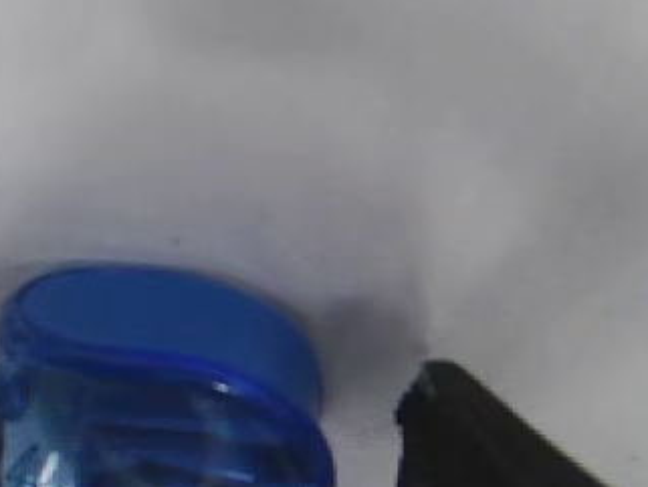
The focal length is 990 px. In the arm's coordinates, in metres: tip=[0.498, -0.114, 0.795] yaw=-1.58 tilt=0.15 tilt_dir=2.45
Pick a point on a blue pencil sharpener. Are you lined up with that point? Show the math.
Blue pencil sharpener: pixel (150, 437)
Spot straight below the gripper: (174, 393)
Gap right in the image ≈ -0.002 m
Gap up in the image ≈ 0.005 m, after correcting for the viewing angle (in raw pixels, the point is below the landing spot)
Image right, in the arm's axes = (cos(yaw), sin(yaw)) = (cos(-1.58), sin(-1.58)) = (-0.009, -1.000)
Image up, in the arm's axes = (-sin(yaw), cos(yaw)) = (1.000, -0.009)
Move = gap right × image right + gap up × image up = -0.002 × (-0.009, -1.000) + 0.005 × (1.000, -0.009) = (0.005, 0.002) m
Goal = tip + move = (0.498, -0.114) + (0.005, 0.002) = (0.503, -0.112) m
Length of the move = √(0.005² + 0.002²) = 0.005 m
Lined up (within 0.02 m)? 0.005 < 0.02, so yes
